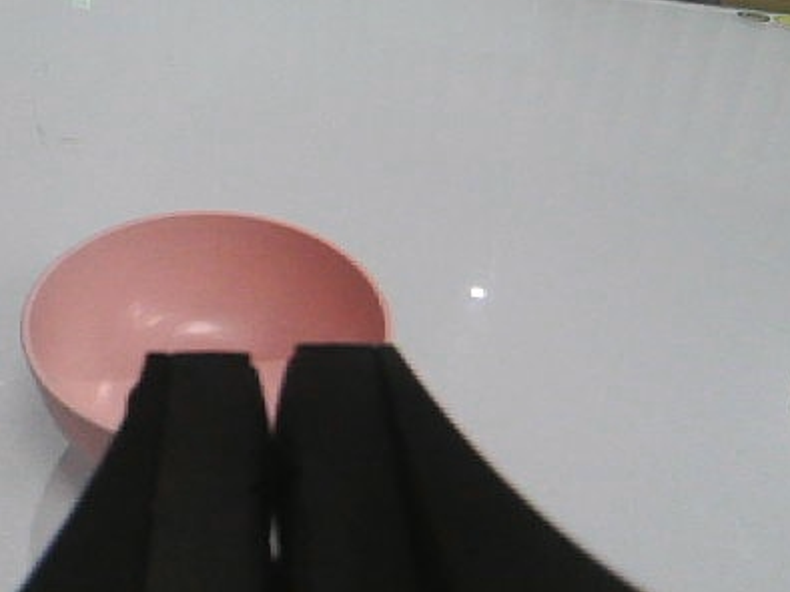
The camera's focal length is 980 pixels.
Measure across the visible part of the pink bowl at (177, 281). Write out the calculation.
Physical size ≈ 13.1 cm
Edges: (28, 358), (370, 279)
Size in the image = √((370 − 28)² + (358 − 279)²) = 351 px
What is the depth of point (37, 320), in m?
0.366
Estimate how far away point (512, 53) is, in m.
0.735
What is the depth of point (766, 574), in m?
0.344
